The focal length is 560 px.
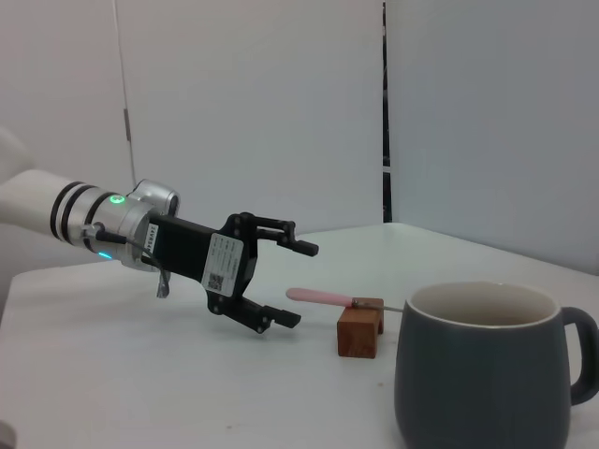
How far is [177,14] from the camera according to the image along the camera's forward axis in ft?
2.59

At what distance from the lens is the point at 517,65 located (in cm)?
69.5

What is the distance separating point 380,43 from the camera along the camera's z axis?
0.91m

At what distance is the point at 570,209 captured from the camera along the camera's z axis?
2.168 feet

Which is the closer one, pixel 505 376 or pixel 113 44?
pixel 505 376

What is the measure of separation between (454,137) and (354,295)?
0.33m

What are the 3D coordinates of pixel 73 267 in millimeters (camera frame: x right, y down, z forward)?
(-311, 57, 765)

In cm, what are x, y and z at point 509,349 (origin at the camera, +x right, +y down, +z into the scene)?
(9.6, 5.9, 27.0)

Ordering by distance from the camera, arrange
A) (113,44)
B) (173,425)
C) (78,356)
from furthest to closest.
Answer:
(113,44) > (78,356) > (173,425)

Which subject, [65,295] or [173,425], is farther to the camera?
[65,295]

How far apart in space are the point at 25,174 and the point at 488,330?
44.9cm

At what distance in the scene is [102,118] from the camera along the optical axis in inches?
30.71

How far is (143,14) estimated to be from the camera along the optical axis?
2.535 ft

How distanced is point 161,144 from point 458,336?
63.1 cm

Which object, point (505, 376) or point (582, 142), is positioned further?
point (582, 142)

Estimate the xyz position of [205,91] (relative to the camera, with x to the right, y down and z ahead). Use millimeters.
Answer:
(-145, -195, 822)

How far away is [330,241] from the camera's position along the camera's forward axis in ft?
2.83

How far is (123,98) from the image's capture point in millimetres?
784

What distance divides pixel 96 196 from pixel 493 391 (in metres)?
0.39

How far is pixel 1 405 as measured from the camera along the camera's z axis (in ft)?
1.30

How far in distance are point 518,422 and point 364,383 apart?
0.15 metres

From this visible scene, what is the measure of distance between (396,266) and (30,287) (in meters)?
0.44

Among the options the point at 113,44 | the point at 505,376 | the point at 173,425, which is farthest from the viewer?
the point at 113,44
